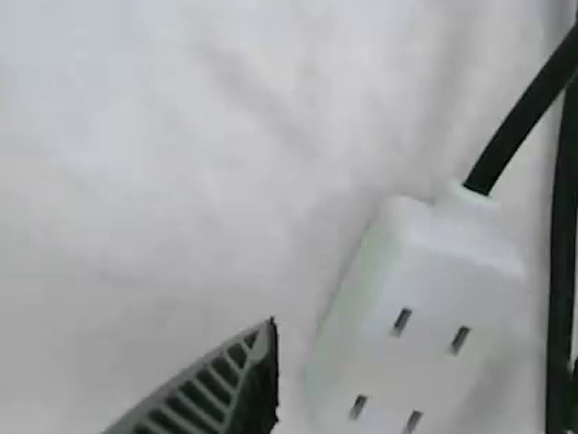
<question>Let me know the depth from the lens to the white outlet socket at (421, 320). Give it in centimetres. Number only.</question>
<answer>13.8</answer>
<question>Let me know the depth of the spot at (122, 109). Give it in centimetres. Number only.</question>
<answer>13.4</answer>
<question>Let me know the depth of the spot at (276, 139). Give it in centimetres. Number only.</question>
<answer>13.4</answer>
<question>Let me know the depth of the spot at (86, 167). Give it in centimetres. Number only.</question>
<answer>13.9</answer>
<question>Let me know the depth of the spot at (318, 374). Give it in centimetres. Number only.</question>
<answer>15.1</answer>
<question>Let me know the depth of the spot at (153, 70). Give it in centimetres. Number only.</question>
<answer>13.0</answer>
